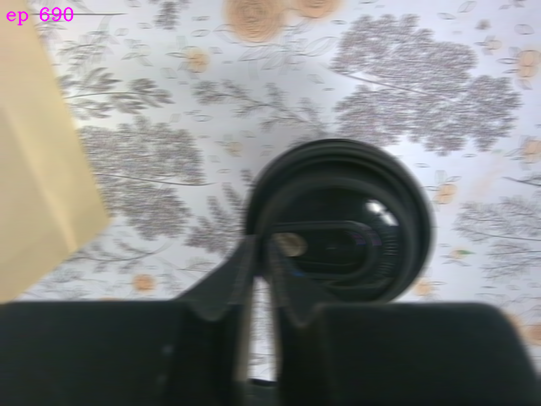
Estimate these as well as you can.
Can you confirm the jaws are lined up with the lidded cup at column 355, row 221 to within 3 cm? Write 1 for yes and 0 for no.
0
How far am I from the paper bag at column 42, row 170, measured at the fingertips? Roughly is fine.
18 cm.
